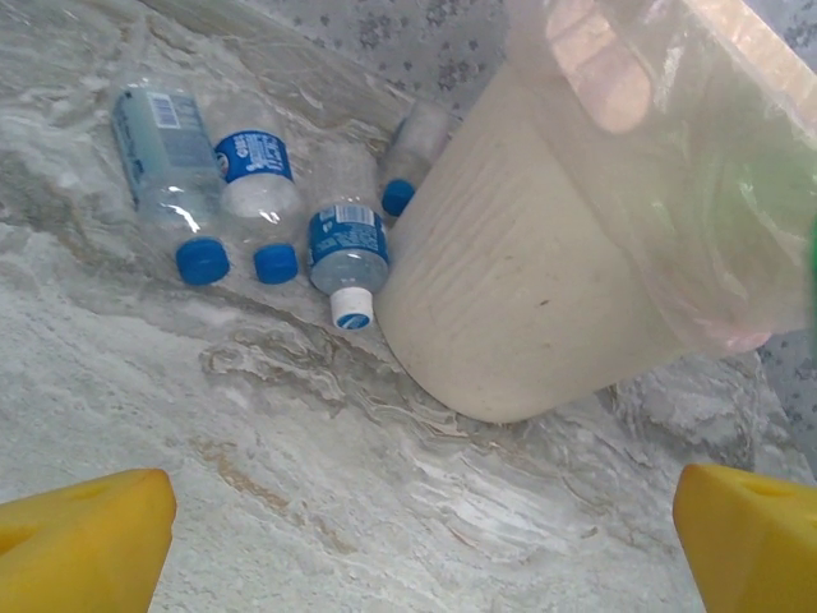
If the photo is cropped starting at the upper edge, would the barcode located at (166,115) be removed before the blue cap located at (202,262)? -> yes
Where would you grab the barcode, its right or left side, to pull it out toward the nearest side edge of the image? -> left
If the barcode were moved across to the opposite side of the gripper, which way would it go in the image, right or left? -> right
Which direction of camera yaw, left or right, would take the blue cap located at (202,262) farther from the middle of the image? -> right
